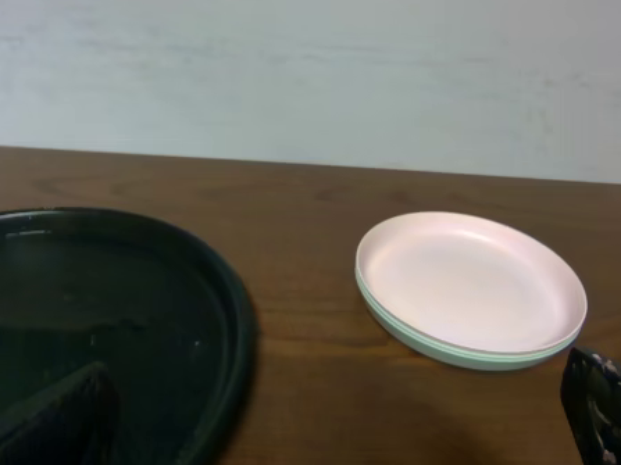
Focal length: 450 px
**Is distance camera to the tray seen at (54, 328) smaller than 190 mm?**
No

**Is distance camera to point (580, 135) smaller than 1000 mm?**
Yes

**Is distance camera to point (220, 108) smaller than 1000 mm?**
Yes

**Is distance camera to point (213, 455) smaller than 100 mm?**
No

